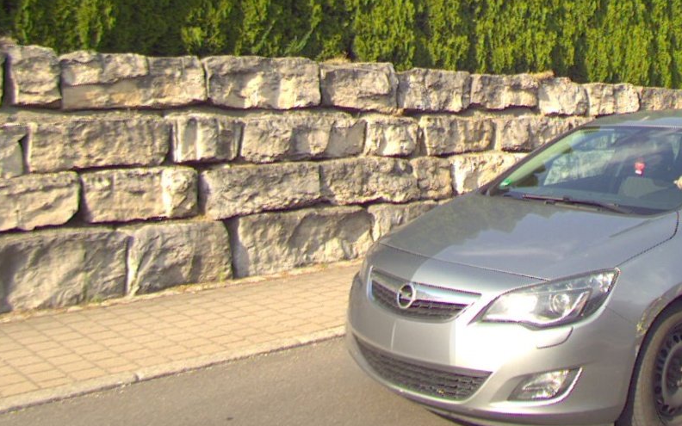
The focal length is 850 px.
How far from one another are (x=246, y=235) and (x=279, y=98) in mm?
1386

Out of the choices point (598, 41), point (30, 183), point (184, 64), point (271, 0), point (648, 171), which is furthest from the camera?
point (598, 41)

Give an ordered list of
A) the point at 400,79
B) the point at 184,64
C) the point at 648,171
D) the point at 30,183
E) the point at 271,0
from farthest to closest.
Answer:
the point at 400,79 → the point at 271,0 → the point at 184,64 → the point at 30,183 → the point at 648,171

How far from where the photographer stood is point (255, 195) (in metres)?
7.58

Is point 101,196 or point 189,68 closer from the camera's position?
point 101,196

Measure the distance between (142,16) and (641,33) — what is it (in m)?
7.89

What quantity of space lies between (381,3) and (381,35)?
0.34 meters

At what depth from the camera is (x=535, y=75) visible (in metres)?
10.4

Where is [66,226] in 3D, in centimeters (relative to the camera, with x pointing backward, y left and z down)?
(-667, 199, 7)

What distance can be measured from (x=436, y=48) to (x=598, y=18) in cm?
340

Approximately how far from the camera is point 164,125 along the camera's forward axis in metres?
7.24

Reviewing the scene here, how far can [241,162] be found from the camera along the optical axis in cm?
775

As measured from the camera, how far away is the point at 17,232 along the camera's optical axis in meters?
6.49

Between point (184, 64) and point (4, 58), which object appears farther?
point (184, 64)

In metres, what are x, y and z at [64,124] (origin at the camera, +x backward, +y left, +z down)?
(-6.74, 2.06, -0.66)

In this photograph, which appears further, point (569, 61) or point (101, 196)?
point (569, 61)

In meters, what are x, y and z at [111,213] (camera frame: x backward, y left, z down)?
(-6.92, 1.74, -0.02)

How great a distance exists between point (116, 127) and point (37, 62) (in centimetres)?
74

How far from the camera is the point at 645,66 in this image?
12.2m

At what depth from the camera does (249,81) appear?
7.90 metres

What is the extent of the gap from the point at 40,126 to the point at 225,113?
1.61 metres

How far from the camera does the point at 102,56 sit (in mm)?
7025

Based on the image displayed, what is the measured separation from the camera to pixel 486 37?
401 inches
